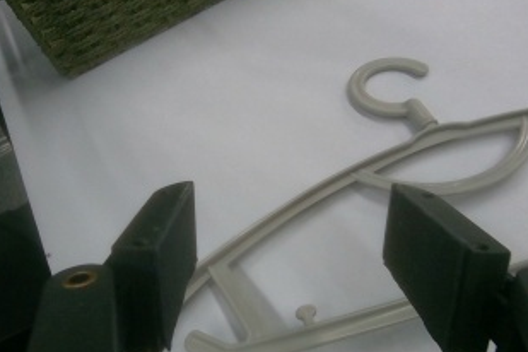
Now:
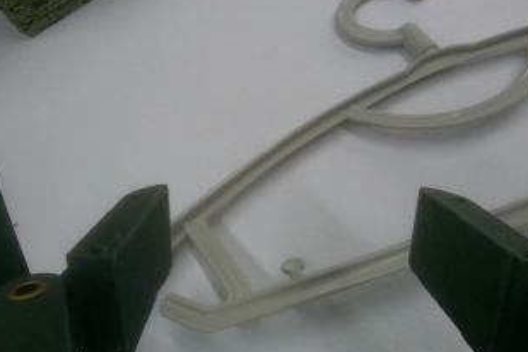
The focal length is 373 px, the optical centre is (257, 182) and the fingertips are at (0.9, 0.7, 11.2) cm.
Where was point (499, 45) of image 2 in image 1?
[491, 125]
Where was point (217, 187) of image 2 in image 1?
[240, 235]
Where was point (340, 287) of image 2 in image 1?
[349, 334]
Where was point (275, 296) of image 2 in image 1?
[289, 339]
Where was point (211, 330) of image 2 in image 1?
out of view
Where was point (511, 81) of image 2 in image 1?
[501, 157]
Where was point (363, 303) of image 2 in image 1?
[367, 350]
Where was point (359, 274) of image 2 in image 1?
[365, 323]
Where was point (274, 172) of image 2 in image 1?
[291, 224]
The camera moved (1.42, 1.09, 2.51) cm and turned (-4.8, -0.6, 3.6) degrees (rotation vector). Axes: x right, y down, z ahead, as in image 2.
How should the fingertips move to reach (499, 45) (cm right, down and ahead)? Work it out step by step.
Same point in image 1: (491, 125)
Lens distortion: small
With the camera's turn undone = (491, 125) rotated by (4.8, 0.6, -3.6) degrees = (496, 77)
Disparity in y = 77 − 45 = 32 px
Pixels from centre = 77 − 182 = -105 px
Depth = (focal length × move down − pixels from centre × move ahead) / disparity = (373 × 1.09 − (-105) × 2.51) / 32 = (406.57 − (-263.55)) / 32 = 670.12 / 32 = 20.9 cm
Right of the camera ≈ 13.7 cm
Down from the camera ≈ -7.8 cm
From the fingertips = (right, down, depth) − fingertips = (13.7, -7.8, 20.9) − (0.9, 0.7, 11.2) = (12.8, -8.5, 9.7) cm
Would the fingertips close on that exact spot? no
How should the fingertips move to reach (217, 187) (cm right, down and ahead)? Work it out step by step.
Same point in image 1: (240, 235)
Lens distortion: small
With the camera's turn undone = (240, 235) rotated by (4.8, 0.6, -3.6) degrees = (246, 204)
Disparity in x = 246 − 217 = 29 px
Pixels from centre = 246 − 257 = -11 px
Depth = (focal length × move right − pixels from centre × move ahead) / disparity = (373 × 1.42 − (-11) × 2.51) / 29 = (529.66 − (-27.61)) / 29 = 557.27 / 29 = 19.2 cm
Right of the camera = (x − centre x) × depth / focal length = (217 − 257) × 19.2 / 373 = -2.1 cm
Down from the camera = (y − centre y) × depth / focal length = (187 − 182) × 19.2 / 373 = 0.3 cm
From the fingertips = (right, down, depth) − fingertips = (-2.1, 0.3, 19.2) − (0.9, 0.7, 11.2) = (-3.0, -0.4, 8.0) cm
Would the fingertips close on that exact spot? no
